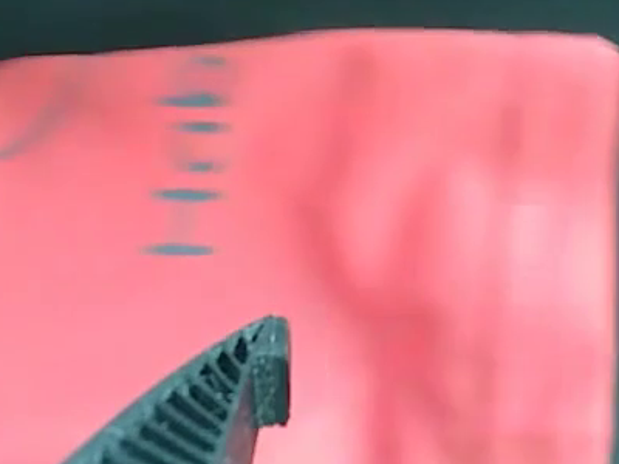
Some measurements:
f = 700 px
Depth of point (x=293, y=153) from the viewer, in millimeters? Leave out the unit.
247
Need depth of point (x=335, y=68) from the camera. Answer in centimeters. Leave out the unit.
26.0
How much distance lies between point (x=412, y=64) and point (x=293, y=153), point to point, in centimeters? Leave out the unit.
6.2
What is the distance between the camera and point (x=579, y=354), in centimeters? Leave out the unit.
25.4
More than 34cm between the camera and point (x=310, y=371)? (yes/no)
No
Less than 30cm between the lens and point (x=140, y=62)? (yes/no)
Yes
